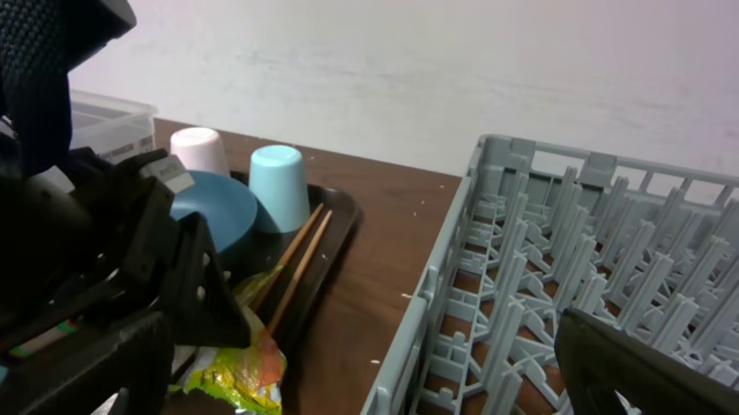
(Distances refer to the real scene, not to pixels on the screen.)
How far do you reckon the point at <23, 104> is from the point at <487, 27>?

0.528 m

What's nearer the camera in this picture, the point at <38, 321> or the point at <331, 78>?

The point at <38, 321>

Check which of the point at <300, 200> and the point at <487, 27> is farther from the camera.

The point at <487, 27>

What is the distance between the point at <38, 321> and the point at <651, 289>, measured point to point?

0.388 m

Which is closer to the camera if you compare the point at <23, 104> and the point at <651, 289>?

The point at <23, 104>

How far is the point at <696, 61> from where the picture was taken?

0.457 m

Any idea how far the point at <696, 61> is from the point at <331, 78>?

0.491 m

